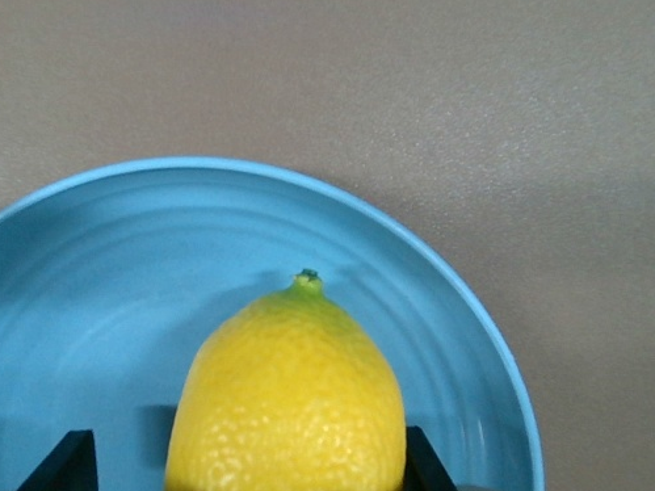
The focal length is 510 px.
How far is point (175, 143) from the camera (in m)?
0.163
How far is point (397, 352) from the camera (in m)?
0.154
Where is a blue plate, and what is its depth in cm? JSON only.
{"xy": [64, 319], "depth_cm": 15.7}
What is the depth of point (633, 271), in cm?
16.2
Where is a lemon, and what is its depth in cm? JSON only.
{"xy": [286, 458], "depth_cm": 10.3}
